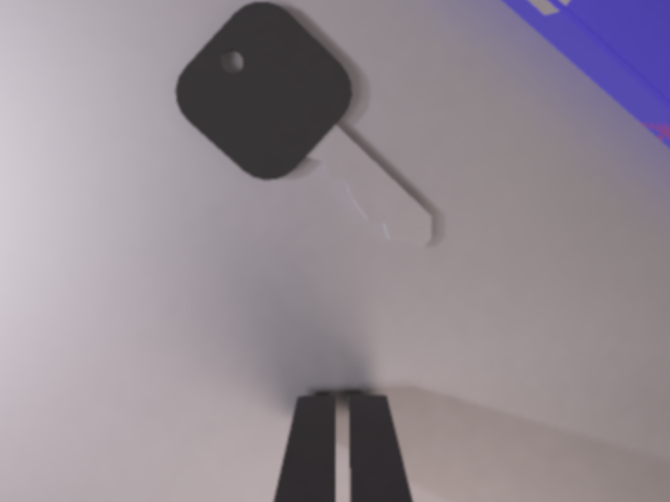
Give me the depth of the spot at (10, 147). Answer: 136 mm
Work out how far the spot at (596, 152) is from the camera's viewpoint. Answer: 154 mm
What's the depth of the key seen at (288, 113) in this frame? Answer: 139 mm
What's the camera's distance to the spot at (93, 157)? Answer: 139 mm
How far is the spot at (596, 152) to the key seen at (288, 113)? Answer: 62 mm
